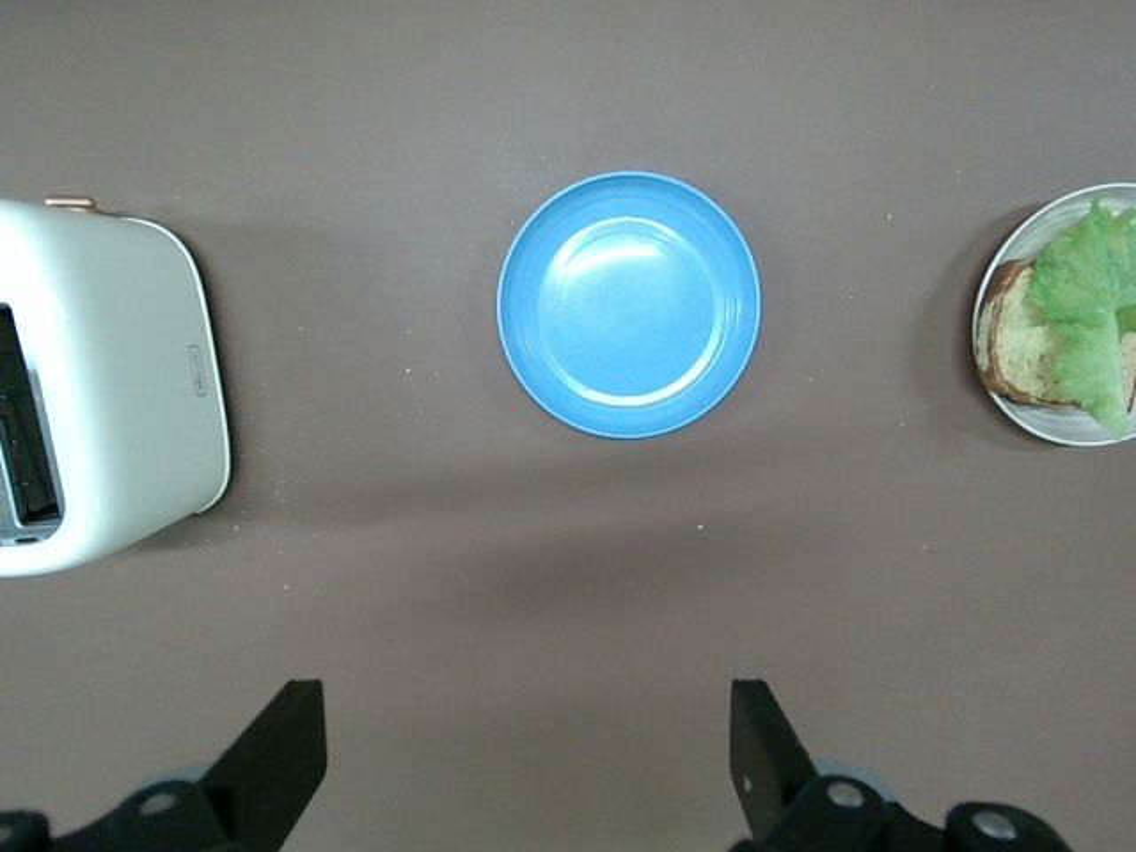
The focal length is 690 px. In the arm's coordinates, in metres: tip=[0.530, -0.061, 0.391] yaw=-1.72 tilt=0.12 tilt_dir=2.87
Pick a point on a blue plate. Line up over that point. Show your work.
Blue plate: pixel (629, 293)
Spot straight below the gripper: (566, 413)
Error right in the image ≈ 0.050 m
Error up in the image ≈ 0.090 m
Image right, in the arm's axes = (cos(yaw), sin(yaw)) = (cos(-1.72), sin(-1.72)) = (-0.149, -0.989)
Image up, in the arm's axes = (-sin(yaw), cos(yaw)) = (0.989, -0.149)
Move = error right × image right + error up × image up = 0.050 × (-0.149, -0.989) + 0.090 × (0.989, -0.149) = (0.082, -0.063) m
Goal = tip + move = (0.530, -0.061) + (0.082, -0.063) = (0.612, -0.124) m
Distance to move = √(0.082² + (-0.063)²) = 0.103 m
Lined up to begin with (within 0.02 m)? 0.103 ≥ 0.02, so no
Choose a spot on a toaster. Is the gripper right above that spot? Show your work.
Toaster: pixel (112, 403)
Spot straight below the gripper: (566, 413)
Error right in the image ≈ -0.271 m
Error up in the image ≈ 0.034 m
Image right, in the arm's axes = (cos(yaw), sin(yaw)) = (cos(-1.72), sin(-1.72)) = (-0.149, -0.989)
Image up, in the arm's axes = (-sin(yaw), cos(yaw)) = (0.989, -0.149)
Move = error right × image right + error up × image up = -0.271 × (-0.149, -0.989) + 0.034 × (0.989, -0.149) = (0.074, 0.263) m
Goal = tip + move = (0.530, -0.061) + (0.074, 0.263) = (0.604, 0.202) m
Distance to move = √(0.074² + 0.263²) = 0.273 m
Lined up (within 0.02 m)? 0.273 ≥ 0.02, so no
